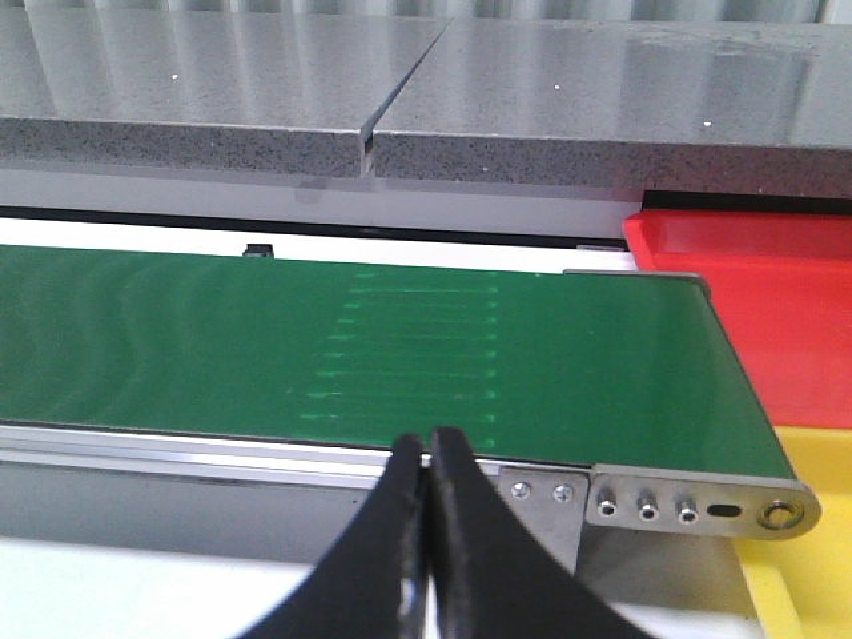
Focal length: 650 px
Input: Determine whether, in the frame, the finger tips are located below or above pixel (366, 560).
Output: In the frame, the finger tips are above pixel (366, 560).
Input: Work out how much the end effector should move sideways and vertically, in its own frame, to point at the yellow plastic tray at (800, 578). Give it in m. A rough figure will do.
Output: The gripper should go 0.16 meters to the right and 0.14 meters down.
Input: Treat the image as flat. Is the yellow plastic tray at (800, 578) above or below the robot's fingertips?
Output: The yellow plastic tray at (800, 578) appears below the robot's fingertips in the image.
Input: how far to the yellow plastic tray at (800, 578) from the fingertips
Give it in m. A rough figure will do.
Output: Estimated at 0.25 meters.
